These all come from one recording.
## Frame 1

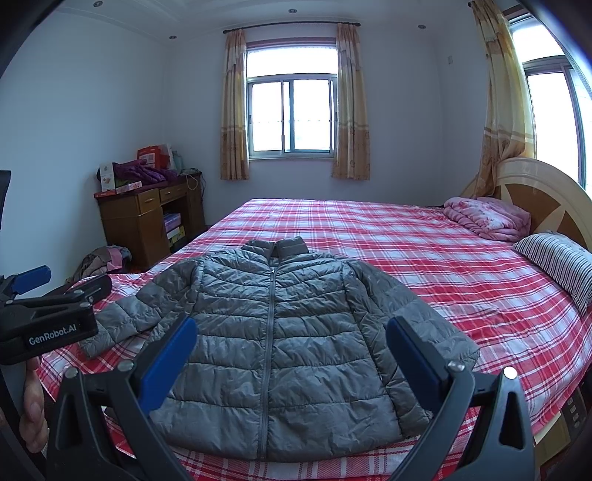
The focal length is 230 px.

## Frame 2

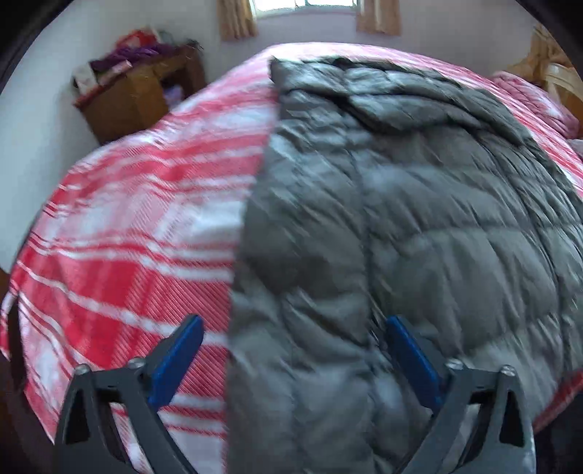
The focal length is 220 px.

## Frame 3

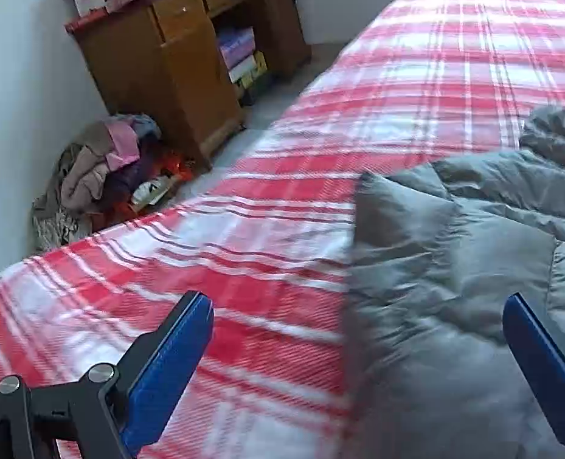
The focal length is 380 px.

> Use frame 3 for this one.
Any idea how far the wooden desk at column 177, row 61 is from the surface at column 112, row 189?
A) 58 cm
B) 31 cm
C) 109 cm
A
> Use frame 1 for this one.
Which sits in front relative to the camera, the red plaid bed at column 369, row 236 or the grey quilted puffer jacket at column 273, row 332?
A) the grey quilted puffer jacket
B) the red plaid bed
A
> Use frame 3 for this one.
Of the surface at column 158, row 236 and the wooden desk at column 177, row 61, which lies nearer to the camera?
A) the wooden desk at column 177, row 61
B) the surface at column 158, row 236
B
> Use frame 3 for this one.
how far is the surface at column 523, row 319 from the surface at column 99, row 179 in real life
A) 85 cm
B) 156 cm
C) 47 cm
B
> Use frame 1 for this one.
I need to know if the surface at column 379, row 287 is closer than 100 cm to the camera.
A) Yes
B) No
A
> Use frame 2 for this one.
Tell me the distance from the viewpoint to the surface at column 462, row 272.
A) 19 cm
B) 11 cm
B
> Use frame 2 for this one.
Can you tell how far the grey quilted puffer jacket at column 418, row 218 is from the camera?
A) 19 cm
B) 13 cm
B
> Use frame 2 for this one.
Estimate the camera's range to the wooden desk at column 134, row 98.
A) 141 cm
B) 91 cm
B
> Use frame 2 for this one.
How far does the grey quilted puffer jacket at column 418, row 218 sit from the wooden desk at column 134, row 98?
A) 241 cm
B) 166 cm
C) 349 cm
B
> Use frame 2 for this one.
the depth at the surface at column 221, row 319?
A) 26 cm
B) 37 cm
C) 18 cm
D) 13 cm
D
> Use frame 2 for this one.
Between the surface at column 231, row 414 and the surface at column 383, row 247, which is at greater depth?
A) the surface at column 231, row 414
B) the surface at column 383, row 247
B
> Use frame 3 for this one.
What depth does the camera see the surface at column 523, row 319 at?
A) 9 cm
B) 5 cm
A
